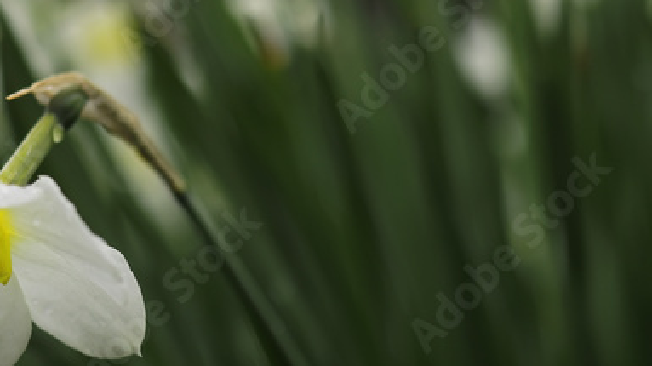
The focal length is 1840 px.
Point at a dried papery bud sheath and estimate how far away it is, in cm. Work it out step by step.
Position in the image: (104, 118)
Endpoints: (45, 79), (186, 183)
Apparent span = √((186 - 45)² + (183 - 79)²) = 175 px
Physical span ≈ 2.9 cm
Depth = focal length × physical span / apparent span = 1840 × 2.9 / 175 = 30.5 cm
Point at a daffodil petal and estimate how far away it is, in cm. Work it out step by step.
Position in the image: (75, 280)
Endpoints: (31, 188), (125, 356)
Apparent span = √((125 - 31)² + (356 - 188)²) = 193 px
Physical span ≈ 3.2 cm
Depth = focal length × physical span / apparent span = 1840 × 3.2 / 193 = 30.5 cm
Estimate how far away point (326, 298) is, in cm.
42.3
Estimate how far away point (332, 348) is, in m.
0.422
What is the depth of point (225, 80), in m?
0.442
